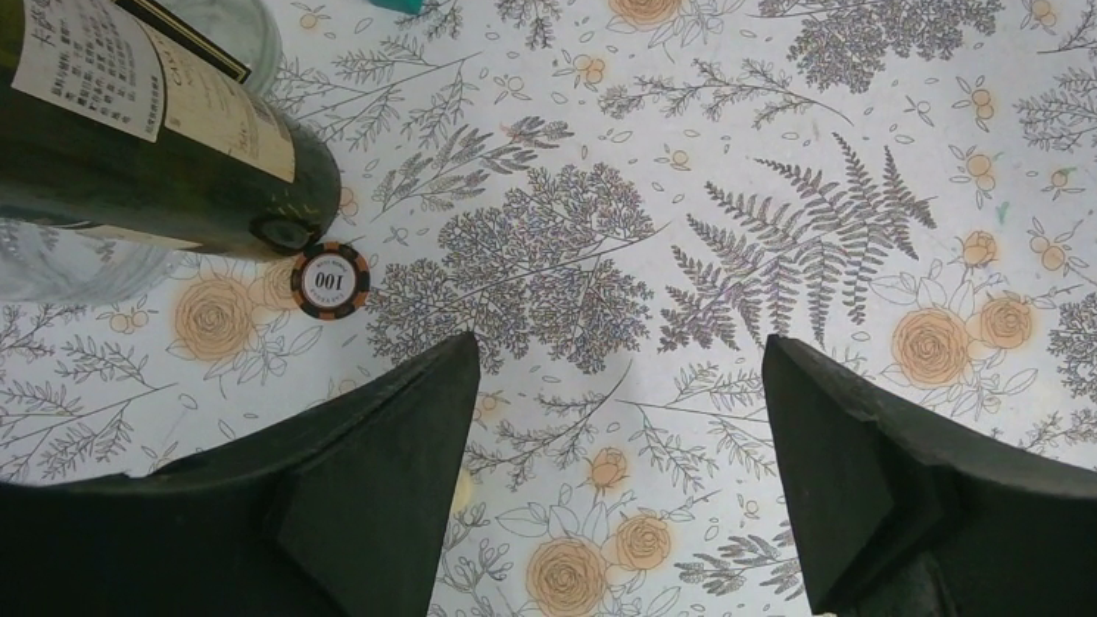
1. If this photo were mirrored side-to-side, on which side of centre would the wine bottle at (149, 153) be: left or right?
right
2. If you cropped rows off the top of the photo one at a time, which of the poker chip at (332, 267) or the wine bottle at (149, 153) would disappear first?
the wine bottle
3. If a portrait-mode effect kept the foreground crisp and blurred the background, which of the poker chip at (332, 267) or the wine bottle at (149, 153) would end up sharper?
the wine bottle
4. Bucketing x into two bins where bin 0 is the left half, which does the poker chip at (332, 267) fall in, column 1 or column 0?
column 0
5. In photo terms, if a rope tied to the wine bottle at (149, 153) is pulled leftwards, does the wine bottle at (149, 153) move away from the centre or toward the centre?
away from the centre
